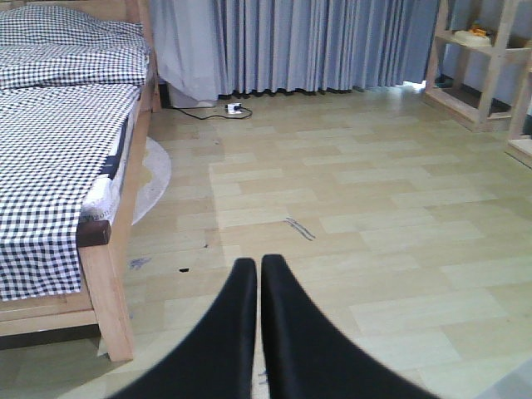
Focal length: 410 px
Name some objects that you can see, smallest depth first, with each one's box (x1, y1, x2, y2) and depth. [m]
wooden bed: [0, 0, 159, 361], 0.970 m
checkered bedspread: [0, 85, 139, 300], 1.274 m
checkered bedspread: [0, 5, 150, 89], 2.120 m
blue curtain: [150, 0, 224, 101], 2.487 m
white power strip: [225, 103, 242, 114], 2.656 m
blue curtain: [151, 0, 438, 96], 2.762 m

